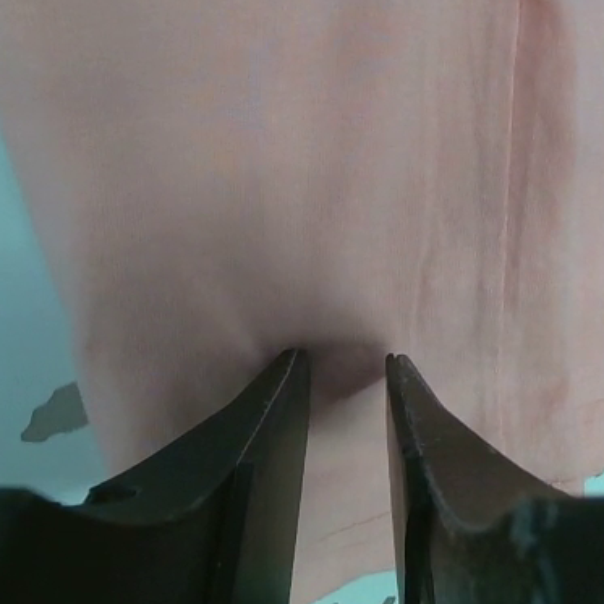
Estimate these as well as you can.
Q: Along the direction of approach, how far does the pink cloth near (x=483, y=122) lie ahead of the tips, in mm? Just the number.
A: 43
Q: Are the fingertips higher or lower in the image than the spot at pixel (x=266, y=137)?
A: lower
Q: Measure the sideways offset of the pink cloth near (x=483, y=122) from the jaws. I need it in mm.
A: 33 to the right
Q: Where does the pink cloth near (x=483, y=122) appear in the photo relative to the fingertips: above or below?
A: above
